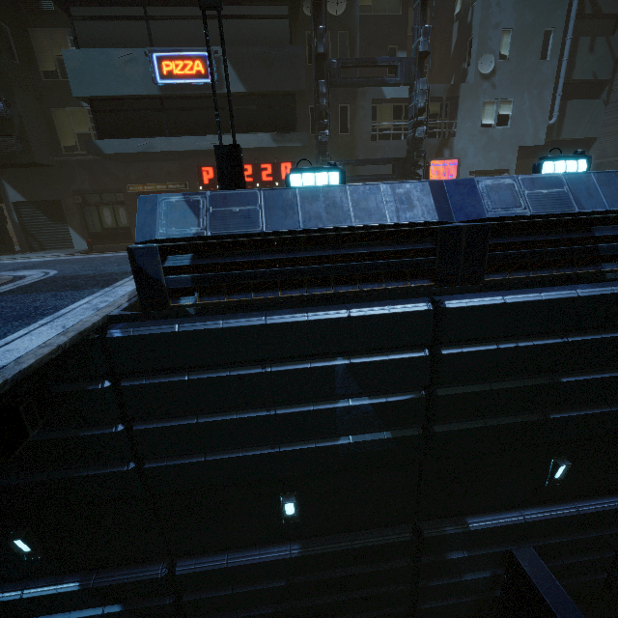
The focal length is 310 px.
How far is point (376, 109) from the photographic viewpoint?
16.7 metres

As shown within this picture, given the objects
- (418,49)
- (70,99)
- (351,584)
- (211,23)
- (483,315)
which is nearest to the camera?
(483,315)

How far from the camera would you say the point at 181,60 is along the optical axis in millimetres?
11797

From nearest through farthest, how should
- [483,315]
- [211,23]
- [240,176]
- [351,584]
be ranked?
1. [483,315]
2. [240,176]
3. [351,584]
4. [211,23]

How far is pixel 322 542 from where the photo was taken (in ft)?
24.9

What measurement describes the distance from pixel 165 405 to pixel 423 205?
609cm

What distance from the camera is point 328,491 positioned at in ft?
23.4

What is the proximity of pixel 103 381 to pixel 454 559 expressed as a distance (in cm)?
945

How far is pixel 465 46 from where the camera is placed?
16.2 metres

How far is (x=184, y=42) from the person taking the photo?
12000 mm

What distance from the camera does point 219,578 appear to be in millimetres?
7355

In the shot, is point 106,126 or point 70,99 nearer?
point 106,126

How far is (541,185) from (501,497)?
291 inches

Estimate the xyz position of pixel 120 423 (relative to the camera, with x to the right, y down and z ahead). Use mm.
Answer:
(-3601, 2183, 5895)

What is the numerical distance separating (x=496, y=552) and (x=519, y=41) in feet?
71.8

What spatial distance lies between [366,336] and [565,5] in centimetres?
2151

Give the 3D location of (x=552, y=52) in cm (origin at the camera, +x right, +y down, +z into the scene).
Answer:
(1248, -1312, 1581)

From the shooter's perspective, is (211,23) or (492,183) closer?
(492,183)

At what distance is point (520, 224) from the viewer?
5.96 m

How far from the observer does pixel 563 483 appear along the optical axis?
787cm

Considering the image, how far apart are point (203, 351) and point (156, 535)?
488cm

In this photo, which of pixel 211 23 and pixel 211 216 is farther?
pixel 211 23

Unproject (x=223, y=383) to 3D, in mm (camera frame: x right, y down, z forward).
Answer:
(-1584, 1387, 5727)
